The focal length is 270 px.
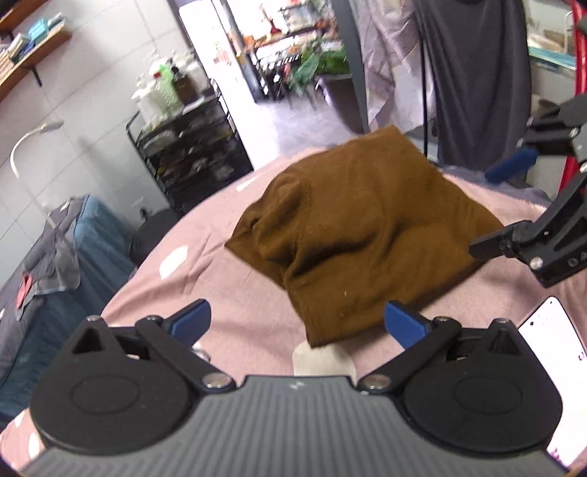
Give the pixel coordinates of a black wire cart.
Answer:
(191, 154)

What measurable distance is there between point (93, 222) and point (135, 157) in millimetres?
496

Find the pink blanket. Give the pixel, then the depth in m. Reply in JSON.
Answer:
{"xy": [228, 294], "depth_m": 0.339}

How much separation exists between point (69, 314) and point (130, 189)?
2.539 ft

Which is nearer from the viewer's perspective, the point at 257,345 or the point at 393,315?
the point at 393,315

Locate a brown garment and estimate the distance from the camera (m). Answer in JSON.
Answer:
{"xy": [367, 224], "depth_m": 0.287}

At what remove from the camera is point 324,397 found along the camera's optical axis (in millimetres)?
55

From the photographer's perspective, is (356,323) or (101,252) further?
(101,252)

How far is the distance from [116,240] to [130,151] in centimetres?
52.0

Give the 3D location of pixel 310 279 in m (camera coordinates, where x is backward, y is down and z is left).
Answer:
(-0.278, 0.042, -0.015)

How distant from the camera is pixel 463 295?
234 millimetres

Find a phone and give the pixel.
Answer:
(550, 330)

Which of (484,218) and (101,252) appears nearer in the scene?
(484,218)

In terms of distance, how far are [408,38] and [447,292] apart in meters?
1.39

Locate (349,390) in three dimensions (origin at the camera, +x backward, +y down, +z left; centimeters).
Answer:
(-5.7, 3.6, -1.3)

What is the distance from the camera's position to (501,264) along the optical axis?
0.766 feet

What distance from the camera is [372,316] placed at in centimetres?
23.6

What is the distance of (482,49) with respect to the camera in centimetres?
77.4

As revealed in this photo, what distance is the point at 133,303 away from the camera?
42.3 centimetres

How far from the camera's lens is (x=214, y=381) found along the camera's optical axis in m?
0.06

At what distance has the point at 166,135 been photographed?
2.753 ft
